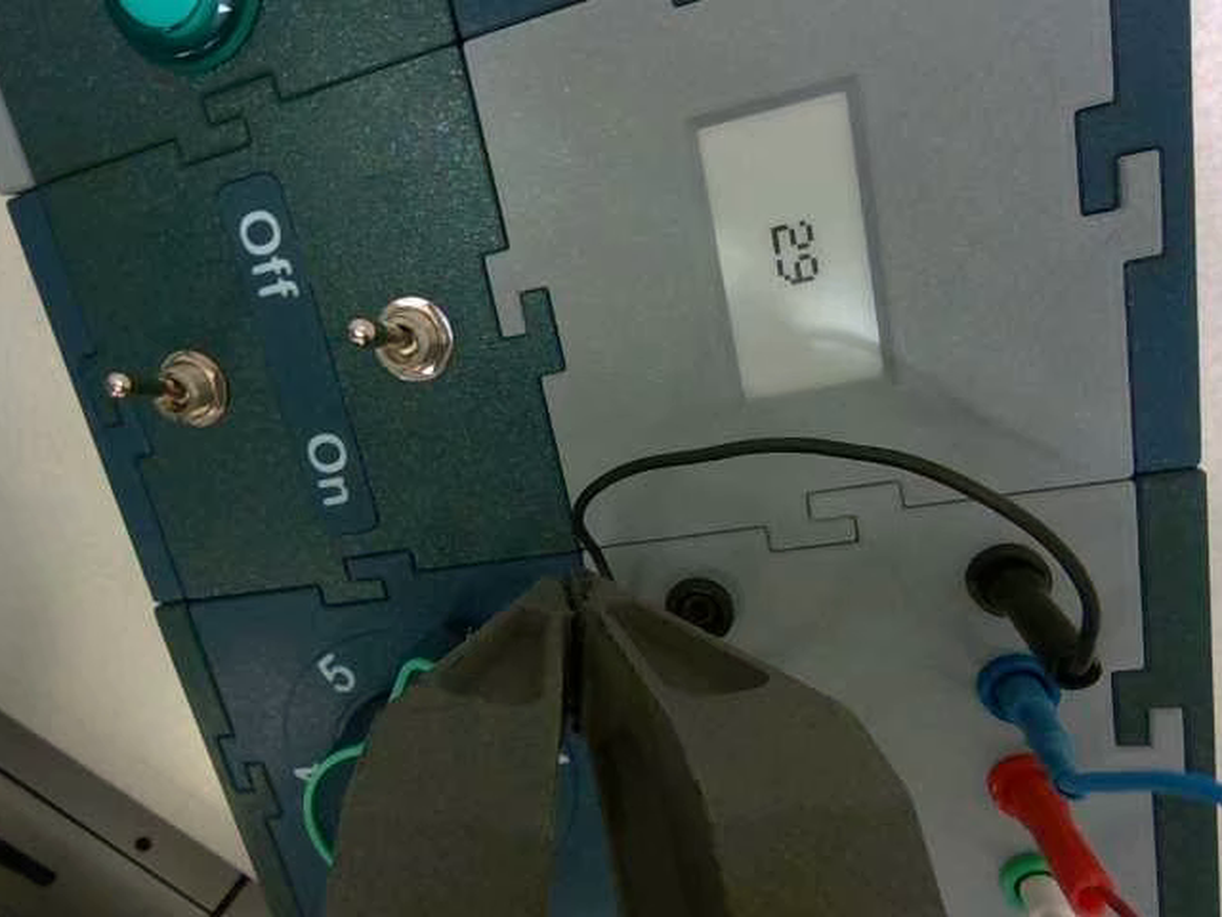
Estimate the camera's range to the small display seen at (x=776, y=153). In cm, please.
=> Approximately 14.2 centimeters.
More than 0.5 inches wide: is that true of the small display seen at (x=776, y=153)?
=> yep
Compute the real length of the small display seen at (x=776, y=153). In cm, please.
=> It's 5.0 centimeters long.
